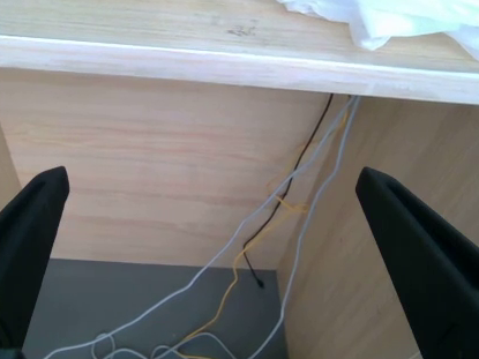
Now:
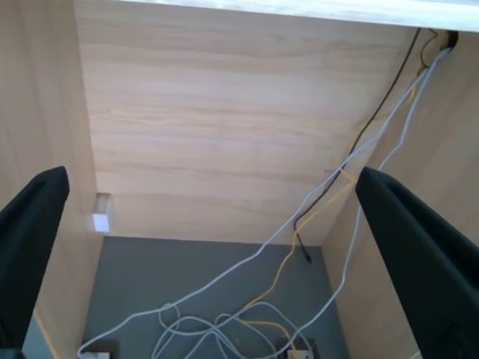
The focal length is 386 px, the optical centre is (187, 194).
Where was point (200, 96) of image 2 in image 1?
[120, 117]
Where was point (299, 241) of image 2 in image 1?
[248, 265]
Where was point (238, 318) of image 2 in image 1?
[176, 350]
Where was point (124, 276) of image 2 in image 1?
[59, 302]
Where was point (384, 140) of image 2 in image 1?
[325, 164]
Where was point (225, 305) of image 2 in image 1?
[165, 335]
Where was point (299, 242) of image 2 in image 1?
[248, 266]
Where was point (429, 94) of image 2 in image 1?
[363, 118]
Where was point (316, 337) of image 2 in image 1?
out of view
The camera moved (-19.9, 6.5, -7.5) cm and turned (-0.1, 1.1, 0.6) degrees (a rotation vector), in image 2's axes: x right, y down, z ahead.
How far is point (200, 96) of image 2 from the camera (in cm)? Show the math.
Same point in image 1: (120, 117)
Lens distortion: small
Without the rotation = (120, 117) rotated by (0.1, -1.1, -0.6) degrees = (112, 117)
Parallax in x = 112 − 200 = -88 px
Pixels from centre = 112 − 187 = -75 px
Depth = (focal length × move right − pixels from centre × move ahead) ÷ parallax = (386 × (-19.9) − (-75) × (-7.5)) ÷ (-88) = (-7681.4 − 562.5) ÷ (-88) = -8243.9 ÷ (-88) = 93.7 cm
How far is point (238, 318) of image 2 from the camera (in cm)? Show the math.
Same point in image 1: (176, 350)
Lens distortion: small
Without the rotation = (176, 350) rotated by (0.1, -1.1, -0.6) degrees = (170, 349)
Parallax in x = 170 − 238 = -68 px
Pixels from centre = 170 − 187 = -17 px
Depth = (focal length × move right − pixels from centre × move ahead) ÷ parallax = (386 × (-19.9) − (-17) × (-7.5)) ÷ (-68) = (-7681.4 − 127.5) ÷ (-68) = -7808.9 ÷ (-68) = 114.8 cm
